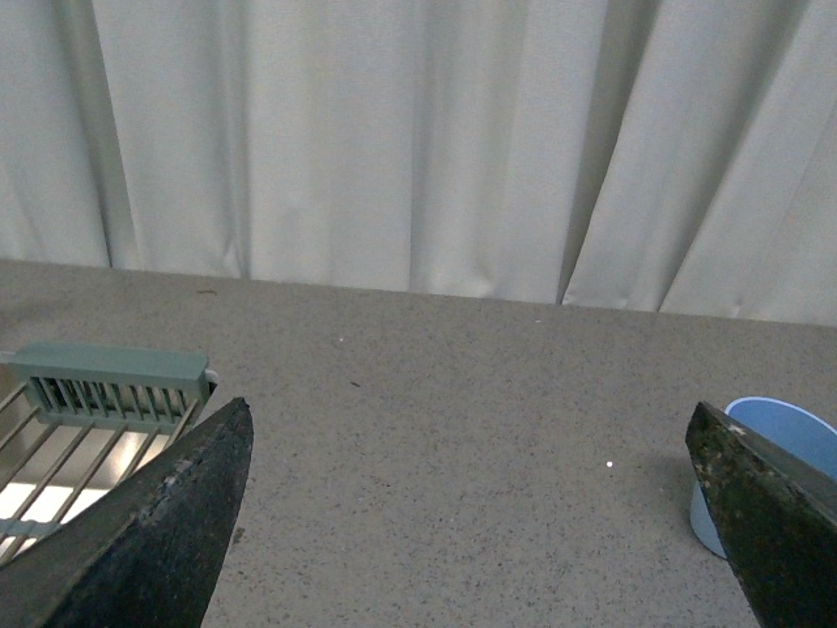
- If I want the fingers aimed exactly at the blue cup at (x=801, y=432), how do I shift them without going forward?
A) 26.0cm to the right; 17.8cm up
B) 26.0cm to the left; 17.8cm down
C) 26.0cm to the right; 17.8cm down
D) 26.0cm to the left; 17.8cm up
- C
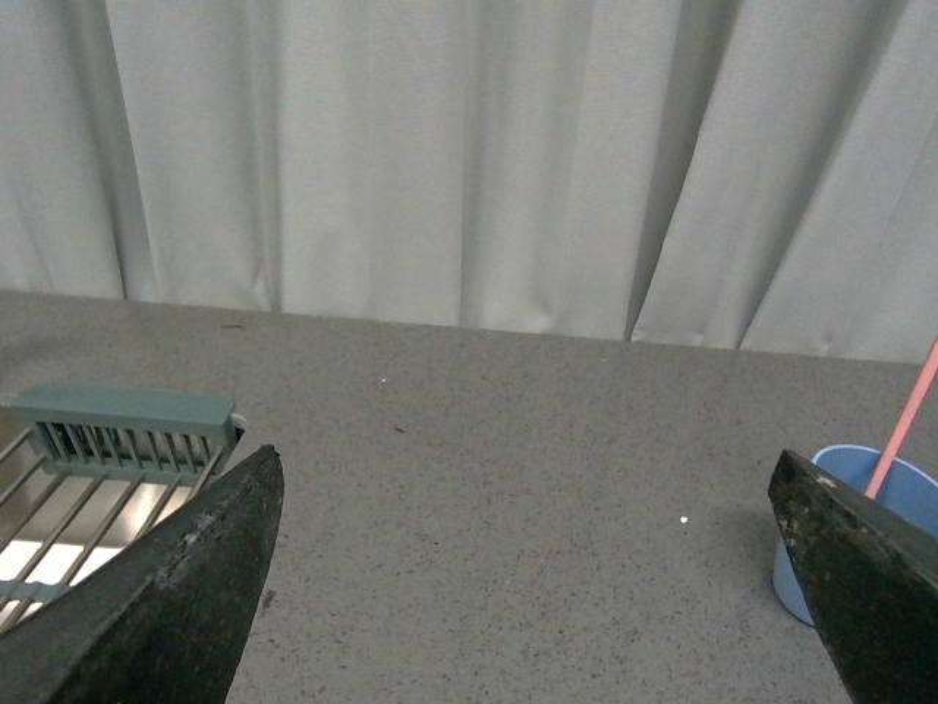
- If I want the fingers aimed exactly at the blue cup at (x=906, y=492), how do I shift them without going forward?
A) 26.4cm to the right; 18.1cm down
B) 26.4cm to the left; 18.1cm up
C) 26.4cm to the right; 18.1cm up
D) 26.4cm to the left; 18.1cm down
- A
